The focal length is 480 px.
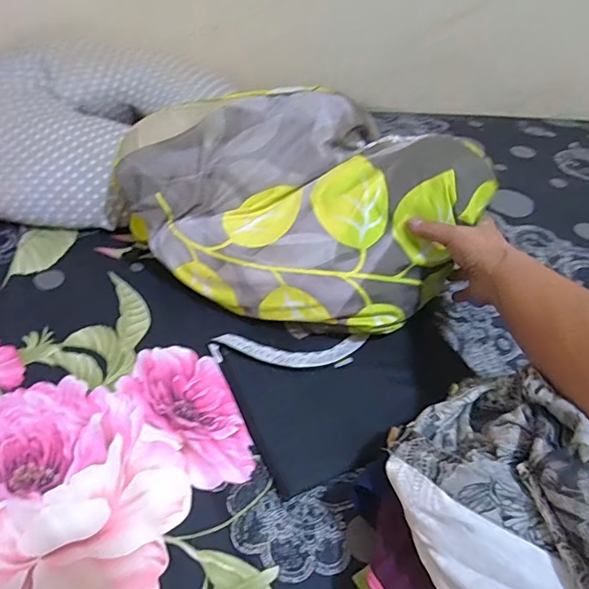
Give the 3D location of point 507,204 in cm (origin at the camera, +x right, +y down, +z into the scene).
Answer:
(35.4, -14.9, 80.5)

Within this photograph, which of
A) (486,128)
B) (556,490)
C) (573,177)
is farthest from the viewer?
(486,128)

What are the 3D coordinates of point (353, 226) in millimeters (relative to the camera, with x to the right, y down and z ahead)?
(66, -76, 540)

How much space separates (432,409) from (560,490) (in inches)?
5.59

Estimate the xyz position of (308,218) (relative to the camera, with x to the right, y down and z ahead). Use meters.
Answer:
(0.017, -0.089, 0.564)

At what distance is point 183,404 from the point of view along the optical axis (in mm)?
515

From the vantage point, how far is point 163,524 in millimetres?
444

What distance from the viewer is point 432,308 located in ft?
2.075

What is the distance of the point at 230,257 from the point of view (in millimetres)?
575

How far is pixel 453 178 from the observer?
521mm

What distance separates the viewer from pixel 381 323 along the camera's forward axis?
54.9 centimetres

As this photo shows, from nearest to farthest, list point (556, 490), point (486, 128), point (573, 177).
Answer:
point (556, 490), point (573, 177), point (486, 128)

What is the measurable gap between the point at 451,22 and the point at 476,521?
0.956 m

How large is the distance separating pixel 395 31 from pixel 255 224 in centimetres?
69.0

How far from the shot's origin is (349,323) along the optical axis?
0.553 metres

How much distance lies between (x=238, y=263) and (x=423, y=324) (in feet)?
0.808

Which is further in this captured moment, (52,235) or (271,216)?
(52,235)

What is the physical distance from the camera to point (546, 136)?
1000 millimetres

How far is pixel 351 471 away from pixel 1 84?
0.724 meters

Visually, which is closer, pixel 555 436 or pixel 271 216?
pixel 555 436

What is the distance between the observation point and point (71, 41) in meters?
0.787

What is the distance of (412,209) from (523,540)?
0.343 meters

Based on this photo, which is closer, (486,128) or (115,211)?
(115,211)
